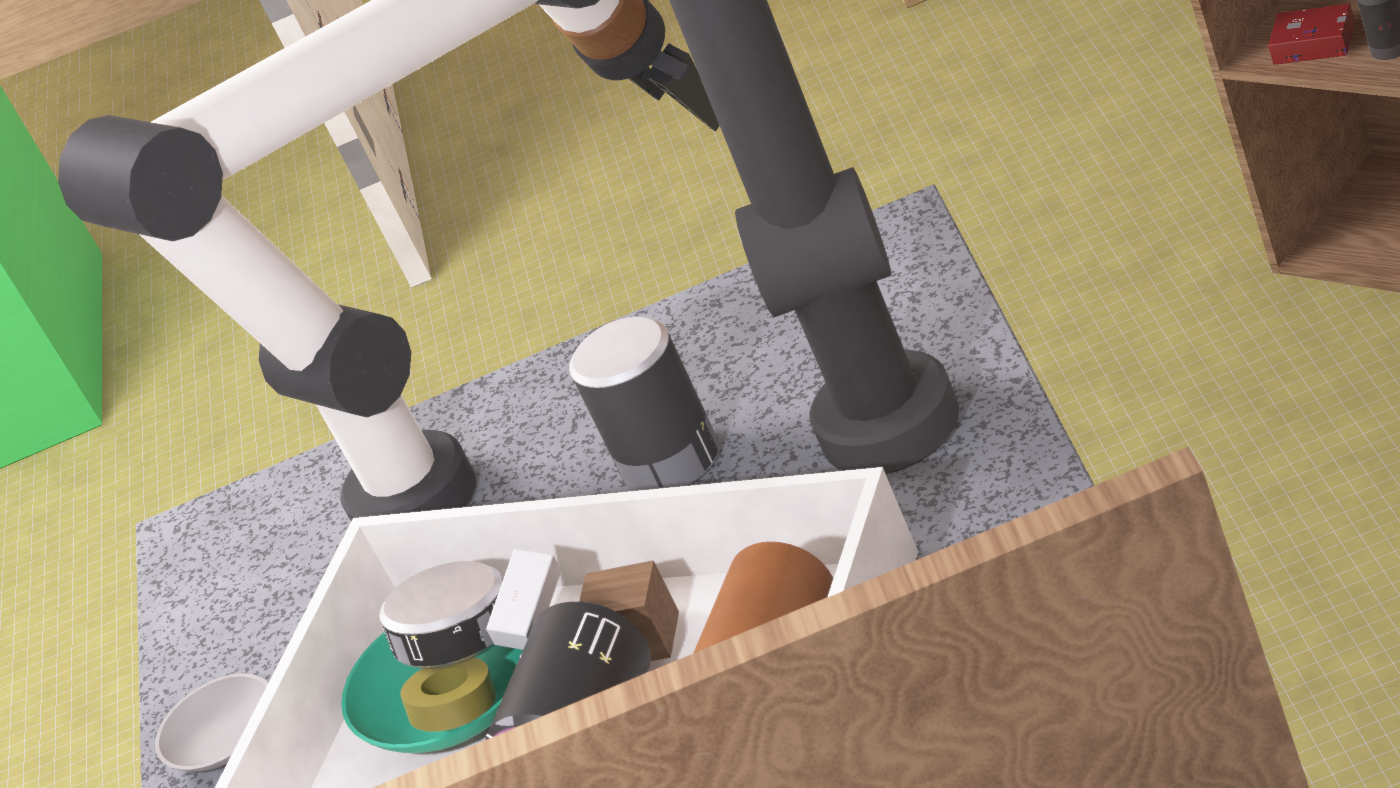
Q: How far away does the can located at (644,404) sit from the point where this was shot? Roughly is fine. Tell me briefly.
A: Roughly 6 feet from the viewpoint.
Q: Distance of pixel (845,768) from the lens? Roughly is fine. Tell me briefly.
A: About 4 feet from the camera.
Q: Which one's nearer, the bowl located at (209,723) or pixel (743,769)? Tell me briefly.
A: The closer one is pixel (743,769).
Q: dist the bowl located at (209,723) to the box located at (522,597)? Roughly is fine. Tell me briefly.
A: Roughly 1 foot.
